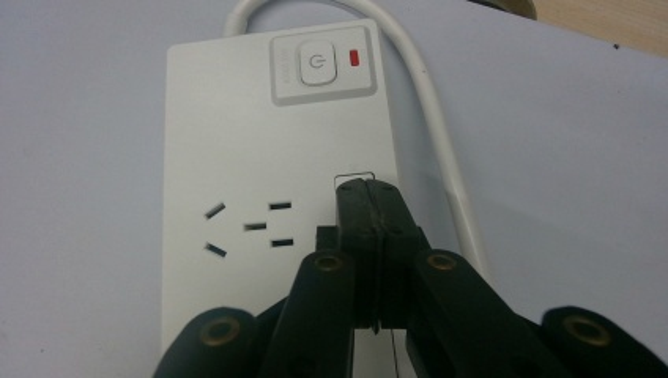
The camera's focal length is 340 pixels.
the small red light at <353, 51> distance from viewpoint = 128 mm.
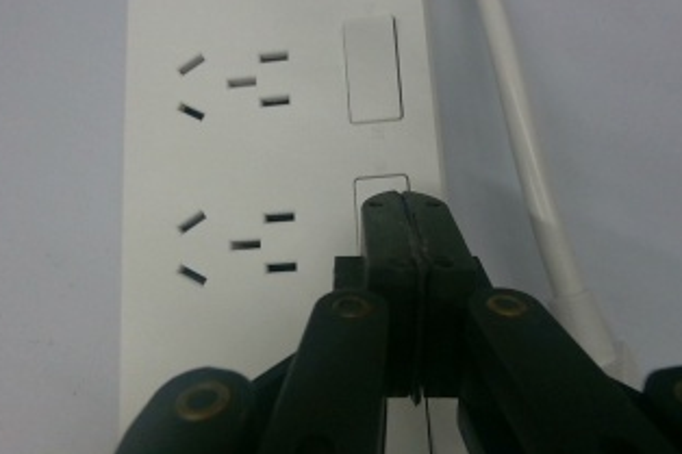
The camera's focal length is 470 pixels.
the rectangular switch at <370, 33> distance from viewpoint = 125 mm.
